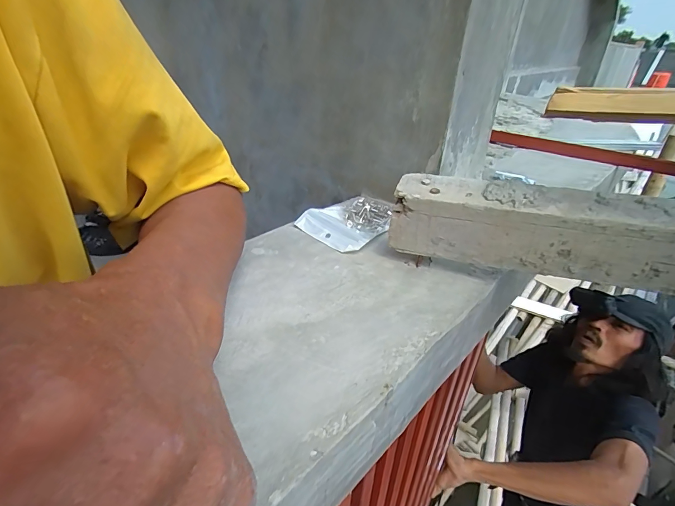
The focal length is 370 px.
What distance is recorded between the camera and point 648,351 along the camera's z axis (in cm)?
84.6

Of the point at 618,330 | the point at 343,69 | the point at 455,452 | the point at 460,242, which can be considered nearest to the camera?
the point at 460,242

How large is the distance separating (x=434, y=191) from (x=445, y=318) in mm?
98

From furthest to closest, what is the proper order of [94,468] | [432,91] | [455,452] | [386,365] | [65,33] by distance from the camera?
1. [455,452]
2. [432,91]
3. [386,365]
4. [65,33]
5. [94,468]

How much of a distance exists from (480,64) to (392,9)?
4.10 inches

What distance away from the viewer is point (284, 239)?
35.7 centimetres

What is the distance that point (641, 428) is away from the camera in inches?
29.77

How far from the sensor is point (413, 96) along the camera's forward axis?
0.38 metres

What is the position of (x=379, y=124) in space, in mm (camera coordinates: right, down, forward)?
(47, -145, 412)

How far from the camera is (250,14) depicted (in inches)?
19.62

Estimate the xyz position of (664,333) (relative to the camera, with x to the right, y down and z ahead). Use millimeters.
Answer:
(755, 186, 843)

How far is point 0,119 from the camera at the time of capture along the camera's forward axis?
0.499ft

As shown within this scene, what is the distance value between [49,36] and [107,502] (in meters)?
0.19

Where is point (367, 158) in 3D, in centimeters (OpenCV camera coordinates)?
(3.6, -11.4, 44.3)

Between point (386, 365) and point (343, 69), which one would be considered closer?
point (386, 365)

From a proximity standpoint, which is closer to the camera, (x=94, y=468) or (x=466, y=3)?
(x=94, y=468)

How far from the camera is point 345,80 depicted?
42.1 centimetres

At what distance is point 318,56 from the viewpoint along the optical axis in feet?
1.43

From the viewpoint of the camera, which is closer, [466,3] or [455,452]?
[466,3]

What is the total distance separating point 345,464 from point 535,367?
1112mm

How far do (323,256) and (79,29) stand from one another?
223 mm

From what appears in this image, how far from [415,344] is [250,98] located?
46.4 cm

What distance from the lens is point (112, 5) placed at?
0.18 metres
